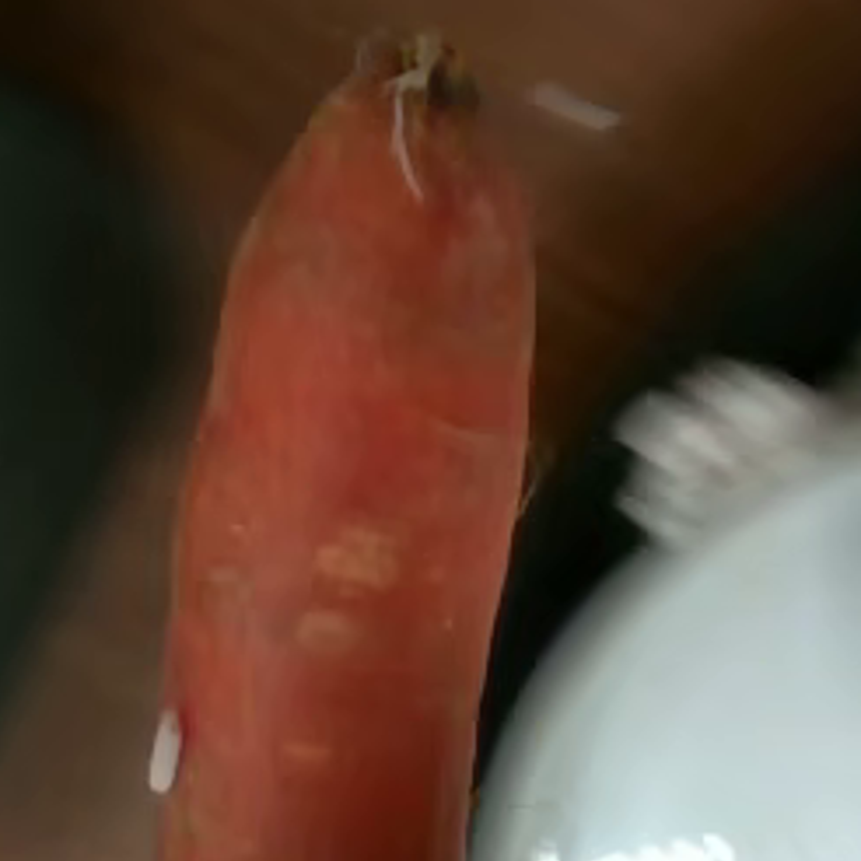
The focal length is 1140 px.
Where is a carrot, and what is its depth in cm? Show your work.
Position in the image: (355, 477)
Edge pixels: (177, 604), (487, 638)
Size in pixels = sqrt((487 - 177)^2 + (638 - 604)^2) = 312 px
Actual size: about 2.2 cm
Distance from the camera = focal length * actual size / size in pixels = 1140 * 2.2 / 312 = 8.0 cm
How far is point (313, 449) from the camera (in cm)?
7.7
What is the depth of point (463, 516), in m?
0.078
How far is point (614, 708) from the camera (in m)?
0.236
